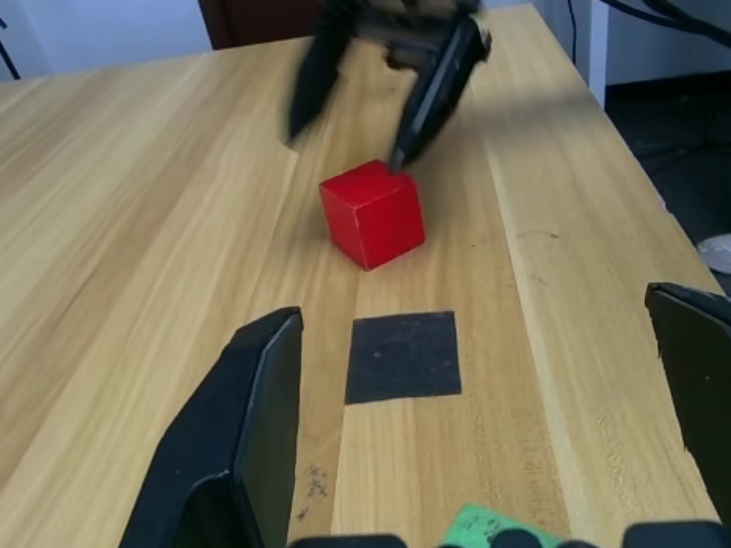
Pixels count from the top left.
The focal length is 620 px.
In this photo, of the spot at pixel column 523, row 317 and the spot at pixel column 496, row 518, the one closer to the camera is the spot at pixel column 496, row 518.
The nearer to the camera, of the spot at pixel column 720, row 274 and the spot at pixel column 330, row 73, is the spot at pixel column 330, row 73.
Of the spot at pixel column 57, row 394 and the spot at pixel column 452, row 219, the lower depth value goes to the spot at pixel column 57, row 394.
The distance from the camera to the spot at pixel column 72, row 18 is 2000 mm.
The distance of the spot at pixel column 496, row 518 from the spot at pixel column 523, row 317 is about 133 mm.
